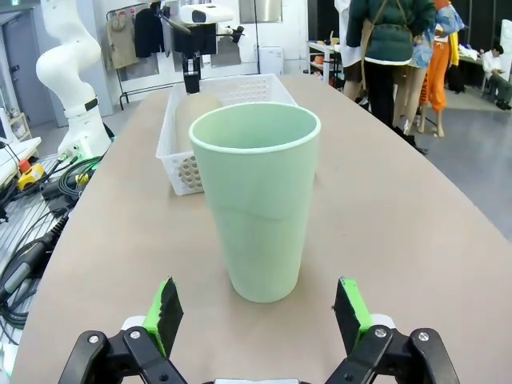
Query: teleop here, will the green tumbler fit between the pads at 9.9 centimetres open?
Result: Yes.
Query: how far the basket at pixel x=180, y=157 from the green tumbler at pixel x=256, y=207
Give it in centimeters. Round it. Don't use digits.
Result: Twenty centimetres.
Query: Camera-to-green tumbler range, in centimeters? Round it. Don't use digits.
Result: Eighteen centimetres.
